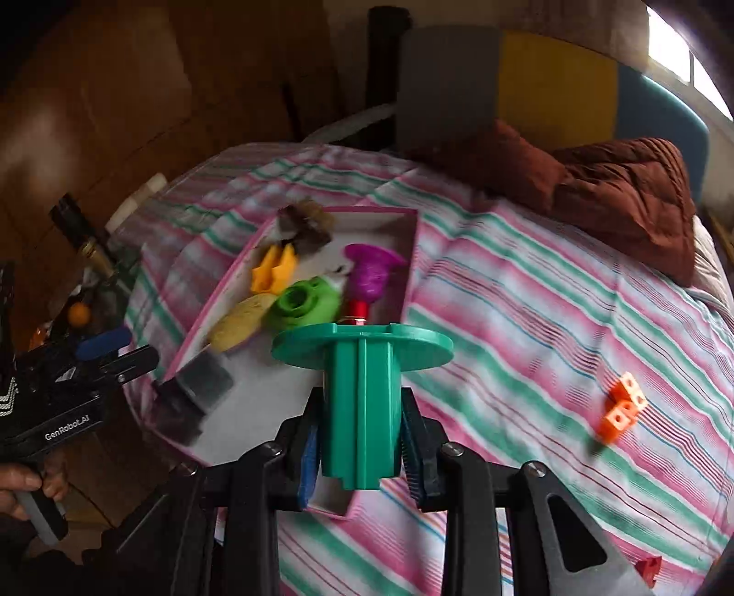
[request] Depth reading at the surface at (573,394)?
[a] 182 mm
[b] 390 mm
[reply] a
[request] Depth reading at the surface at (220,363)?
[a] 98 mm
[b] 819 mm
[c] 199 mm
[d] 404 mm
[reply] c
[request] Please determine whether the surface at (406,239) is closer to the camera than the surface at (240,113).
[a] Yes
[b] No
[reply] a
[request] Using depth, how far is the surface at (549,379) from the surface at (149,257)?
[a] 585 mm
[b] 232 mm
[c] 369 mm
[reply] a
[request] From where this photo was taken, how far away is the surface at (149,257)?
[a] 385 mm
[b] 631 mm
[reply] a
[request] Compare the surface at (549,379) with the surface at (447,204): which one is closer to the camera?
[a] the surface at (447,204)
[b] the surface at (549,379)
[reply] b
